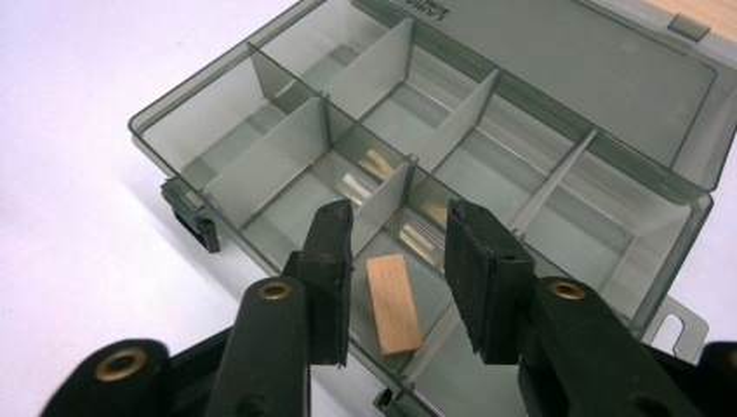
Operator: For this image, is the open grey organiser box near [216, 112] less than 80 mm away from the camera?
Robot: nope
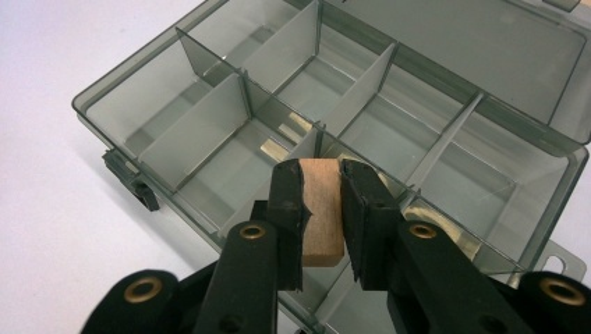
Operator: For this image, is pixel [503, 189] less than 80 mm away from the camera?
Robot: nope
